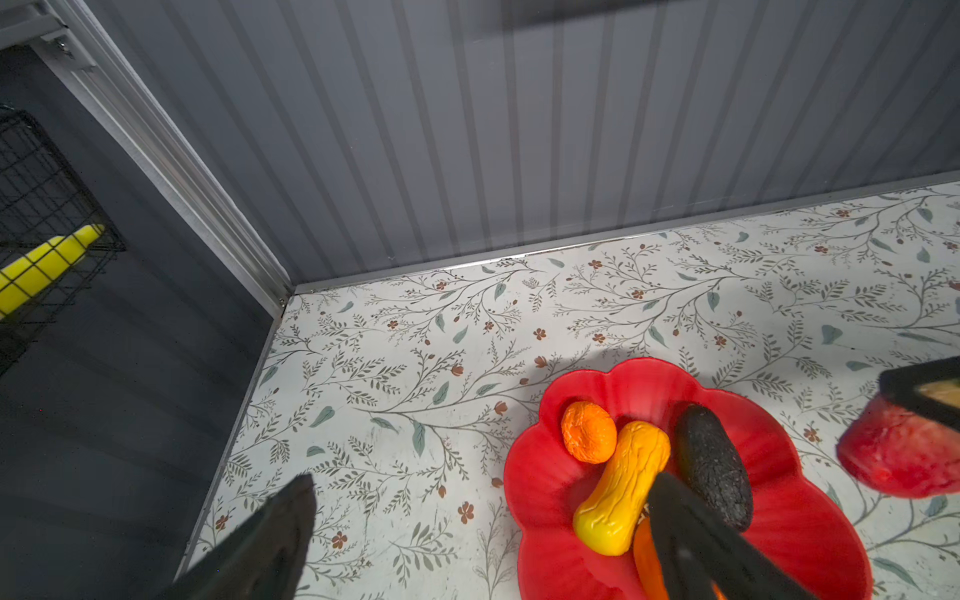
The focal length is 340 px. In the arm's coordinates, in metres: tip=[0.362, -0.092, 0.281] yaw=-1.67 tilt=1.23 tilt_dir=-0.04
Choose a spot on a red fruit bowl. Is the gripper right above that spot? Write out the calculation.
Red fruit bowl: at (801, 530)
Where the gripper would land: (523, 585)
Gap right in the picture ≈ 0.216 m
Gap up in the picture ≈ 0.028 m
Picture right, in the arm's axes = (cos(yaw), sin(yaw)) = (cos(-1.67), sin(-1.67)) = (-0.099, -0.995)
Picture up, in the arm's axes = (-sin(yaw), cos(yaw)) = (0.995, -0.099)
Move = gap right × picture right + gap up × picture up = 0.216 × (-0.099, -0.995) + 0.028 × (0.995, -0.099) = (0.006, -0.218) m
Goal = tip + move = (0.362, -0.092) + (0.006, -0.218) = (0.368, -0.310) m
Distance to move = √(0.006² + (-0.218)²) = 0.218 m
Lined up (within 0.02 m)? 0.218 ≥ 0.02, so no
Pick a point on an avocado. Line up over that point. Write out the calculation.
Avocado: at (711, 469)
Where the gripper would land: (523, 585)
Gap right in the picture ≈ 0.164 m
Gap up in the picture ≈ 0.068 m
Picture right, in the arm's axes = (cos(yaw), sin(yaw)) = (cos(-1.67), sin(-1.67)) = (-0.099, -0.995)
Picture up, in the arm's axes = (-sin(yaw), cos(yaw)) = (0.995, -0.099)
Move = gap right × picture right + gap up × picture up = 0.164 × (-0.099, -0.995) + 0.068 × (0.995, -0.099) = (0.051, -0.170) m
Goal = tip + move = (0.362, -0.092) + (0.051, -0.170) = (0.413, -0.262) m
Distance to move = √(0.051² + (-0.170)²) = 0.177 m
Lined up already (within 0.02 m)? 0.177 ≥ 0.02, so no
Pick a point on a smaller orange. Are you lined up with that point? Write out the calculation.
Smaller orange: at (588, 428)
Where the gripper would land: (523, 585)
Gap right in the picture ≈ 0.071 m
Gap up in the picture ≈ 0.105 m
Picture right, in the arm's axes = (cos(yaw), sin(yaw)) = (cos(-1.67), sin(-1.67)) = (-0.099, -0.995)
Picture up, in the arm's axes = (-sin(yaw), cos(yaw)) = (0.995, -0.099)
Move = gap right × picture right + gap up × picture up = 0.071 × (-0.099, -0.995) + 0.105 × (0.995, -0.099) = (0.097, -0.081) m
Goal = tip + move = (0.362, -0.092) + (0.097, -0.081) = (0.459, -0.173) m
Distance to move = √(0.097² + (-0.081)²) = 0.126 m
Lined up (within 0.02 m)? 0.126 ≥ 0.02, so no
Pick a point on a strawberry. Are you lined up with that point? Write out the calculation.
Strawberry: at (875, 448)
Where the gripper would land: (523, 585)
Gap right in the picture ≈ 0.202 m
Gap up in the picture ≈ 0.041 m
Picture right, in the arm's axes = (cos(yaw), sin(yaw)) = (cos(-1.67), sin(-1.67)) = (-0.099, -0.995)
Picture up, in the arm's axes = (-sin(yaw), cos(yaw)) = (0.995, -0.099)
Move = gap right × picture right + gap up × picture up = 0.202 × (-0.099, -0.995) + 0.041 × (0.995, -0.099) = (0.021, -0.205) m
Goal = tip + move = (0.362, -0.092) + (0.021, -0.205) = (0.383, -0.297) m
Distance to move = √(0.021² + (-0.205)²) = 0.206 m
Lined up (within 0.02 m)? 0.206 ≥ 0.02, so no
